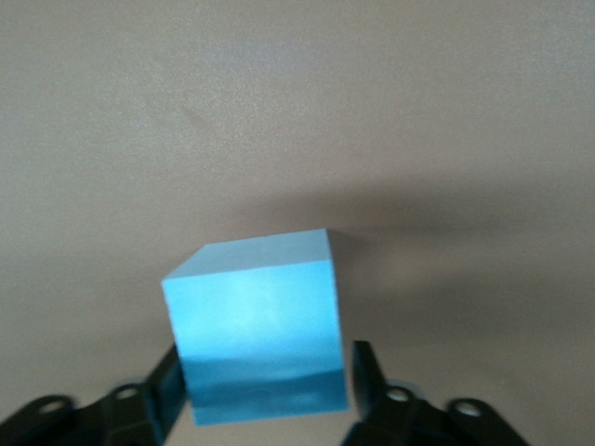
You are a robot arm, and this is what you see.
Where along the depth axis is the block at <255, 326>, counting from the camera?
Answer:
Around 121 mm
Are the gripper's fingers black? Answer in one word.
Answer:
Yes
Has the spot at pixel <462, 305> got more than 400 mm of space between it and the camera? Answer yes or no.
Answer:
No
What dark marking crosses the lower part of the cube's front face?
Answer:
A band of shadow
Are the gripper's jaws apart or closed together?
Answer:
Apart, either side of the cube
